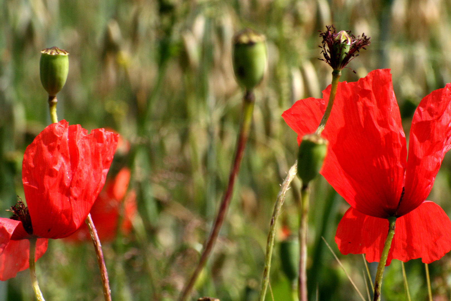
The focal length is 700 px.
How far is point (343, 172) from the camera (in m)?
0.220
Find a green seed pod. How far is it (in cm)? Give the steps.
Location: (249, 58)
Endpoints: (249, 29), (249, 89)
Apparent size = 89 - 29 = 60 px
Physical size ~ 1.5 cm
Distance from the camera = focal length * physical size / apparent size = 700 * 1.5 / 60 = 17.5 cm
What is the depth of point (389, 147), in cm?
21.8
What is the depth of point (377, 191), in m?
0.216
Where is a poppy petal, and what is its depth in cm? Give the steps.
Location: (359, 142)
Endpoints: (340, 82), (384, 216)
Apparent size = sqrt((384 - 340)**2 + (216 - 82)**2) = 141 px
Physical size ~ 4.4 cm
Distance from the camera = focal length * physical size / apparent size = 700 * 4.4 / 141 = 21.8 cm
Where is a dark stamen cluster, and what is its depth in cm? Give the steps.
Location: (339, 47)
Endpoints: (321, 51), (369, 44)
Apparent size = sqrt((369 - 321)**2 + (51 - 44)**2) = 49 px
Physical size ~ 1.3 cm
Distance from the camera = focal length * physical size / apparent size = 700 * 1.3 / 49 = 18.6 cm
